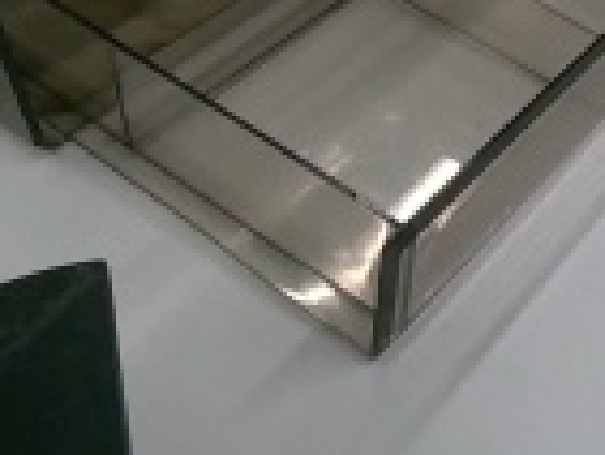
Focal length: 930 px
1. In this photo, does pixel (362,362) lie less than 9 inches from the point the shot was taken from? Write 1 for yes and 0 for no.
1
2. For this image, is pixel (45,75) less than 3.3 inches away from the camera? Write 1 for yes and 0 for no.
0
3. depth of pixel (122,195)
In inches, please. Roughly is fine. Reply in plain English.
Maybe 7 inches.
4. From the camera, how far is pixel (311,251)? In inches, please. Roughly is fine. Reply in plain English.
Maybe 6 inches.
